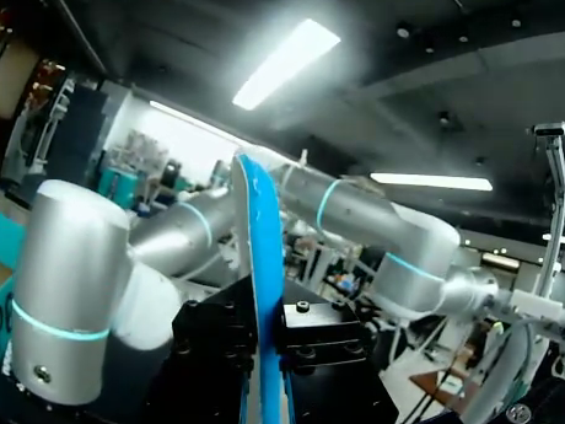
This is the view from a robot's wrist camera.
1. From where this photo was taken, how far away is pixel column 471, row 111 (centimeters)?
234.0
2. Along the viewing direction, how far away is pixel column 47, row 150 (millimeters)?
2662
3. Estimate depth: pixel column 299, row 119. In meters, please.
4.095
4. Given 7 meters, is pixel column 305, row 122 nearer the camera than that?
yes
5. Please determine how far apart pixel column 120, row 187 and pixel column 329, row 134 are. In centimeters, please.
353.9
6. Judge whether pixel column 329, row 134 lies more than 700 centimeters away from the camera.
no
